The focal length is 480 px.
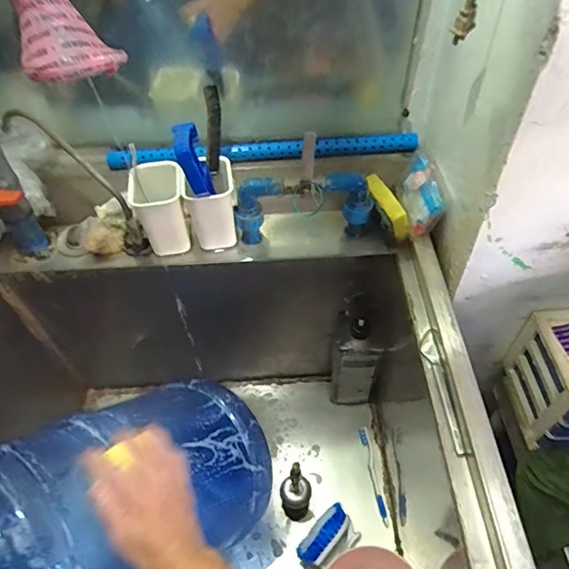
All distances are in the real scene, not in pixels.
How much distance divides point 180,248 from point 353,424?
54.1cm

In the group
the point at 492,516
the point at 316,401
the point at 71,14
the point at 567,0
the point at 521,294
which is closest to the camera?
the point at 71,14

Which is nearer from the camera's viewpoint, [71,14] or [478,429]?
[71,14]

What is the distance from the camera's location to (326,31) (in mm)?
645

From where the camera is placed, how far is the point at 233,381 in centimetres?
105.5

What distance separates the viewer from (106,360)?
966mm

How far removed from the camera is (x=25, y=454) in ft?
1.62

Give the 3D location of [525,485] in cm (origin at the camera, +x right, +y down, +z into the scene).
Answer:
(36.6, 30.5, 71.1)

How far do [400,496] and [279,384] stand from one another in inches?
13.14

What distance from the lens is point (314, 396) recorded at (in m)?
1.03

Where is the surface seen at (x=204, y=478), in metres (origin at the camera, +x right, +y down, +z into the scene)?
(-0.100, 0.243, 0.598)

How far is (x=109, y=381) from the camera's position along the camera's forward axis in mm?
1015

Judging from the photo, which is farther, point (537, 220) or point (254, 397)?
point (254, 397)

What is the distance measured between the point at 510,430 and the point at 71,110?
903 mm

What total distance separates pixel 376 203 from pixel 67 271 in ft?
1.59

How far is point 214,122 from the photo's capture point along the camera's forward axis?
71.0 cm

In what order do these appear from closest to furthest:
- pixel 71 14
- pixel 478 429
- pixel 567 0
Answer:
pixel 71 14, pixel 567 0, pixel 478 429

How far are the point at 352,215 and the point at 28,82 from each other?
1.658 feet

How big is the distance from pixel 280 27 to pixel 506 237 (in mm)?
415

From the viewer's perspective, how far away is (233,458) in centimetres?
63.7

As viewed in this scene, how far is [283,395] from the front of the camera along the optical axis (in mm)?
1025

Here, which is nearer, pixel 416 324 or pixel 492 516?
pixel 492 516

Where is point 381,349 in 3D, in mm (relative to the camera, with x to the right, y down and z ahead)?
(175, 118, 858)
